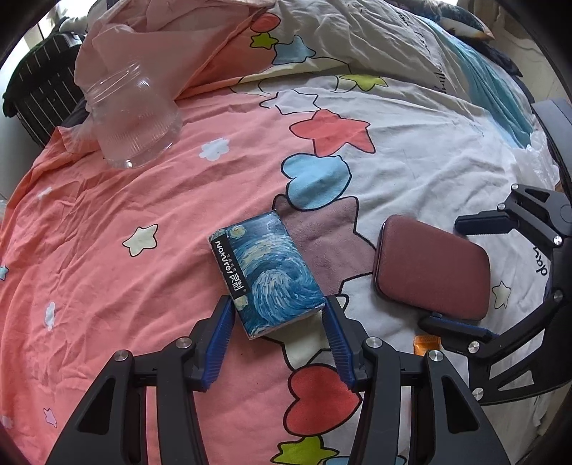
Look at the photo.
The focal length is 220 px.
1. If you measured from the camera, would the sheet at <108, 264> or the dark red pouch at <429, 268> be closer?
dark red pouch
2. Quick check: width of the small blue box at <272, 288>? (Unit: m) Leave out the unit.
0.042
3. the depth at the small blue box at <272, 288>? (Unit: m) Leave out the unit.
0.110
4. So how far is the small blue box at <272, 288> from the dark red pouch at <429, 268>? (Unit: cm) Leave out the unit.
10.3
